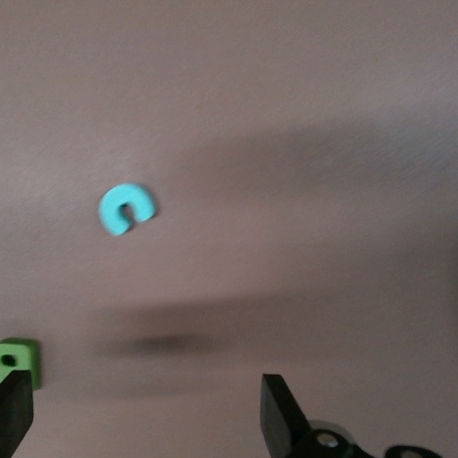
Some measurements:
- left or right from the jaws to the turquoise letter at [127, 208]: Left
- the turquoise letter at [127, 208] along-axis offset from the gripper tips: 1.5 inches
